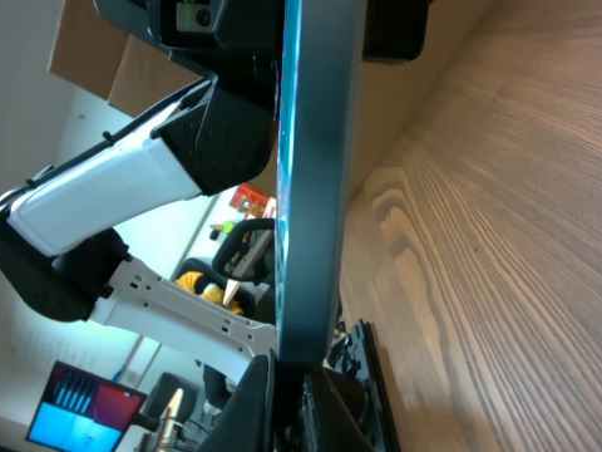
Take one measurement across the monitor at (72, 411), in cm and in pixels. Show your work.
True size ≈ 32.2 cm
Edge pixels: (40, 399), (124, 432)
Apparent size = √((124 − 40)² + (432 − 399)²) = 90 px
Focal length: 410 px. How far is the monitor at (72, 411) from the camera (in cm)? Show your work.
Depth = focal length × true size / apparent size = 410 × 32.2 / 90 = 146.7 cm
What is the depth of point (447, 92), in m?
0.762
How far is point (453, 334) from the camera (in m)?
0.454
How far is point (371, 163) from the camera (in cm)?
91.3
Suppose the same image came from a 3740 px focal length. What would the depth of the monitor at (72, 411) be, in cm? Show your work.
Depth = focal length × true size / apparent size = 3740 × 32.2 / 90 = 1338.1 cm
